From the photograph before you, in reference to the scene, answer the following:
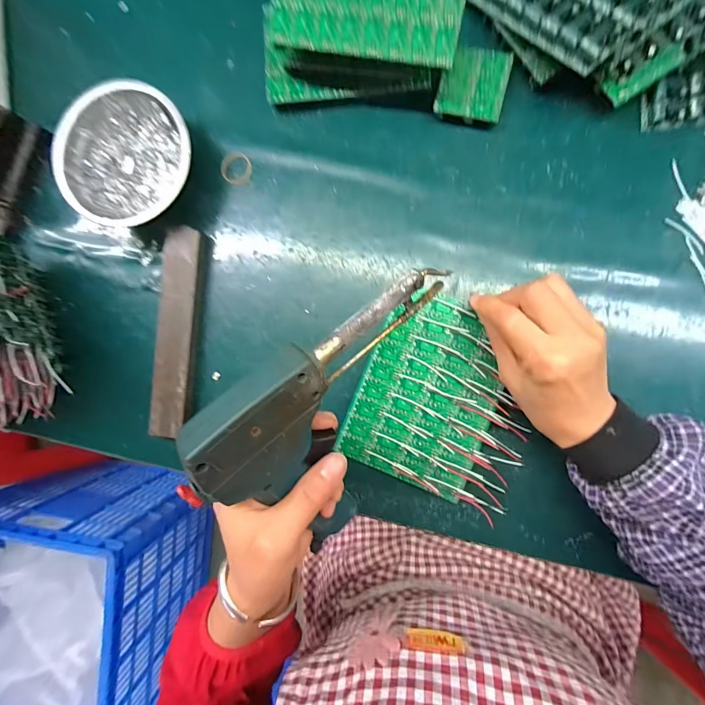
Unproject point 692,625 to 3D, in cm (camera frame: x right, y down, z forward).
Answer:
(24.8, 19.9, 24.0)

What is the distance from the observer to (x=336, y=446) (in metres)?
0.306

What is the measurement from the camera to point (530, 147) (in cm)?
29.9

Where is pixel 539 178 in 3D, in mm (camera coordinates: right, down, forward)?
(169, -157, 300)

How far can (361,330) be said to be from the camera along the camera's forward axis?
190mm

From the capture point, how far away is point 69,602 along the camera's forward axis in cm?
76.8

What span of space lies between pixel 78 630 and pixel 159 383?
0.862 meters

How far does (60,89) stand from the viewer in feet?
1.114

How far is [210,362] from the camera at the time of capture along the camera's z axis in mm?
329

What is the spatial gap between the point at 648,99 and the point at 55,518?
1337 mm

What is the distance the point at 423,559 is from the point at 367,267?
0.309 m

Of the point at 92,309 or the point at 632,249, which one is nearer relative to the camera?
the point at 632,249

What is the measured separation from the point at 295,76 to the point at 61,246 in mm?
289

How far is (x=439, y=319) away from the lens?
0.298 meters

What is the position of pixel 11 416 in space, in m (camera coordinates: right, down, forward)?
(-0.335, 0.063, 0.332)

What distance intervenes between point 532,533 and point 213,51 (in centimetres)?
54.3

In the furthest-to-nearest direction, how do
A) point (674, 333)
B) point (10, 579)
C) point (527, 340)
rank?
point (10, 579), point (674, 333), point (527, 340)

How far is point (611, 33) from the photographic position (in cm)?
24.4

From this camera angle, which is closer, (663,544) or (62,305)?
(663,544)

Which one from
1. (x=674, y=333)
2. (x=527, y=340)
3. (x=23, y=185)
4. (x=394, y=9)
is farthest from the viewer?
(x=23, y=185)

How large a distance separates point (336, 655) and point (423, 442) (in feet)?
0.534

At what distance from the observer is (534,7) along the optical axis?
0.263 m
